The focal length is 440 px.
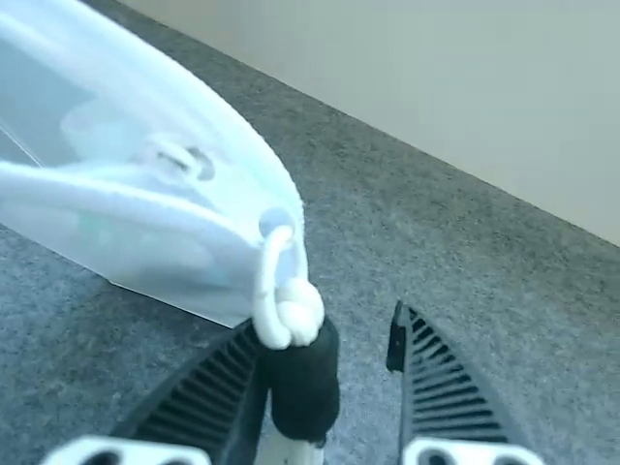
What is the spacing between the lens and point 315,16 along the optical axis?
433 mm

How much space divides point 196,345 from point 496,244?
0.821ft

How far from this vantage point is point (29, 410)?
0.21 m

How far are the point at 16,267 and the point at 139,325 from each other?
8.5cm

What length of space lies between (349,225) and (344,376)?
128 mm

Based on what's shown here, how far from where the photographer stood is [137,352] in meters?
0.24

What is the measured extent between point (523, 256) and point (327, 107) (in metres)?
0.25

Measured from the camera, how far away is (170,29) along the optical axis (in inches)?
20.71

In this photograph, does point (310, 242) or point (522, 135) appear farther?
point (522, 135)

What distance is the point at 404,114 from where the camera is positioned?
1.430 feet

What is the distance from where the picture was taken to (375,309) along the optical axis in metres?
0.29

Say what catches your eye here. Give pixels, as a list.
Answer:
- white cord knot [292, 312]
- pouch [146, 223]

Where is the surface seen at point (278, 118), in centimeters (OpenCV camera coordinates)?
(-4.3, -11.4, 43.5)

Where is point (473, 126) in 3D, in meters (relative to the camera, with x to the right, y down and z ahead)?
(0.141, -0.099, 0.406)

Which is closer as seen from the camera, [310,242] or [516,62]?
[310,242]

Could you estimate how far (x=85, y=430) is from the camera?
0.21 meters

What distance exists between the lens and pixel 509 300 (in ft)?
1.05

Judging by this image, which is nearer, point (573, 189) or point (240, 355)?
point (240, 355)
